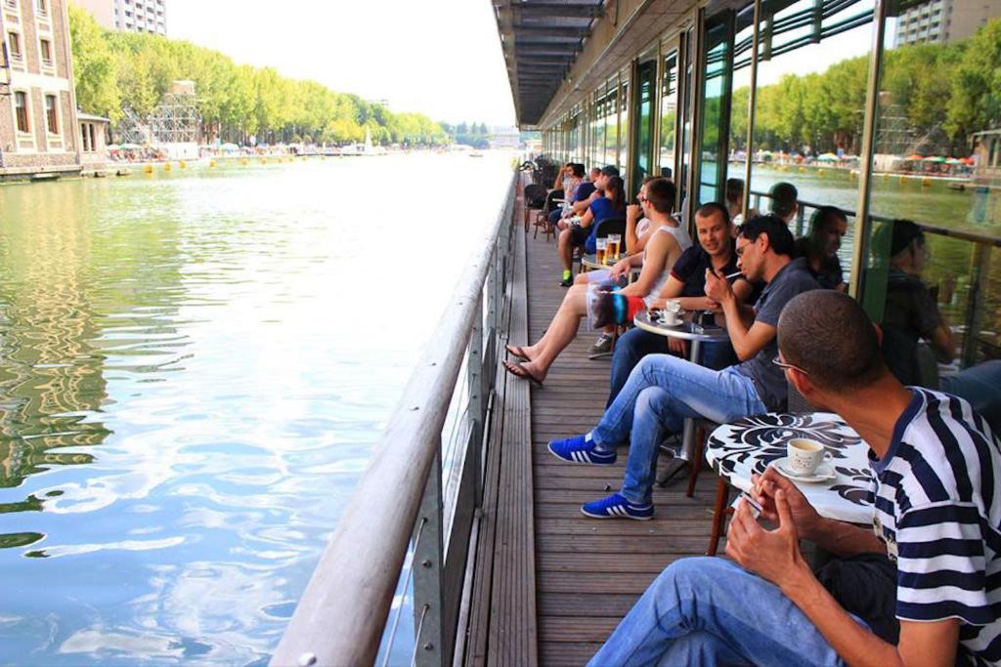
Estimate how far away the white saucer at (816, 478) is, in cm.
223.6
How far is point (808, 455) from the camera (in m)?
2.219
